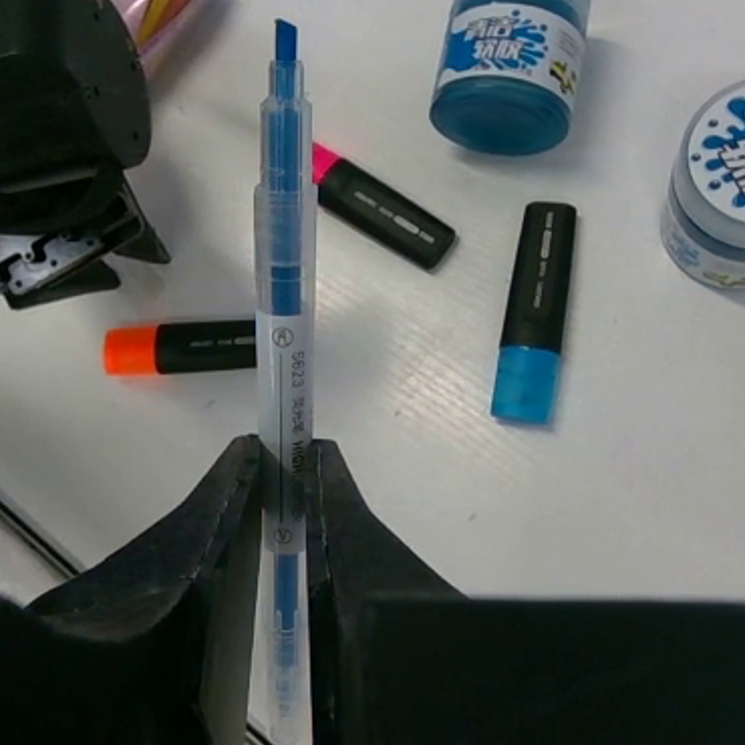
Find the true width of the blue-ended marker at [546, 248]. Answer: Best guess: 2.6 centimeters.
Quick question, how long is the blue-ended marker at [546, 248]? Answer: It comes to about 10.4 centimeters.
